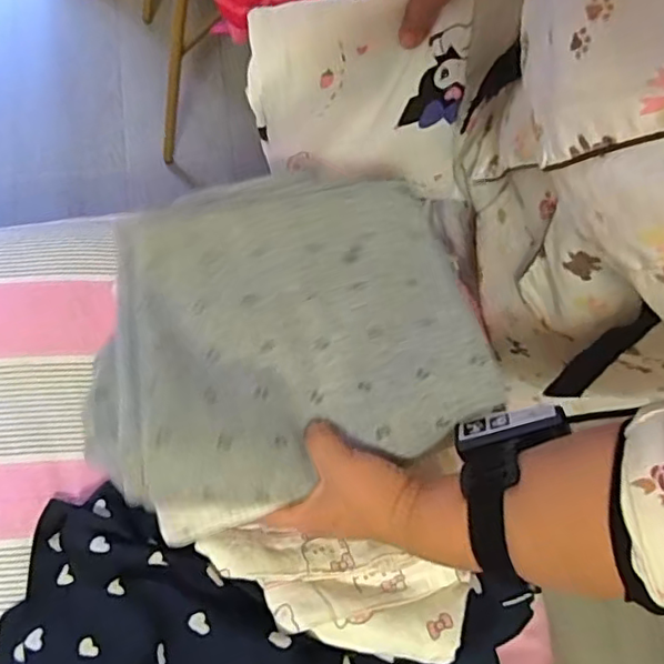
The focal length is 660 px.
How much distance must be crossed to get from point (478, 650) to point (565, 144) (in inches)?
15.18

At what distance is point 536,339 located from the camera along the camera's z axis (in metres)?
0.588

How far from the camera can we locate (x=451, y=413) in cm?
43.7

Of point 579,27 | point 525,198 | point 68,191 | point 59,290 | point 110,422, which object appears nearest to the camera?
point 579,27

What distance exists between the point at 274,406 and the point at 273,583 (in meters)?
0.125

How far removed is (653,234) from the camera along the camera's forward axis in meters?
0.264

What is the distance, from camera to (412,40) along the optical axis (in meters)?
0.541

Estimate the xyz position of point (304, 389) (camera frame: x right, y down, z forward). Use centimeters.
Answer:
(-2.0, 4.1, 46.7)

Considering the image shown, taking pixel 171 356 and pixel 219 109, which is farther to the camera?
pixel 219 109

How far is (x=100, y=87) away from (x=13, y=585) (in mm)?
1034

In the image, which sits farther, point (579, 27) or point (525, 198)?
point (525, 198)

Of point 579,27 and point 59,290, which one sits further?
point 59,290

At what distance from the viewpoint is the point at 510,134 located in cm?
47.3

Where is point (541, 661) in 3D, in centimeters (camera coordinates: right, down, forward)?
(16.3, 25.9, 52.3)

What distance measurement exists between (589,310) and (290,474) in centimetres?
23.1

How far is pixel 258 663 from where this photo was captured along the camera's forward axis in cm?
42.5

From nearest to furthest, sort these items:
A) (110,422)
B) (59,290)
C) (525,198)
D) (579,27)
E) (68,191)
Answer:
1. (579,27)
2. (110,422)
3. (525,198)
4. (59,290)
5. (68,191)

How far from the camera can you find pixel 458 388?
0.435 m

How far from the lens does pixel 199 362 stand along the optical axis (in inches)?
17.88

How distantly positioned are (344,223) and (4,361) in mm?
297

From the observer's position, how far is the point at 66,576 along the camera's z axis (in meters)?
0.462

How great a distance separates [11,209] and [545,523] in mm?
1059

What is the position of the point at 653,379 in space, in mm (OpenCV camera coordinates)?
(248, 38, 535)
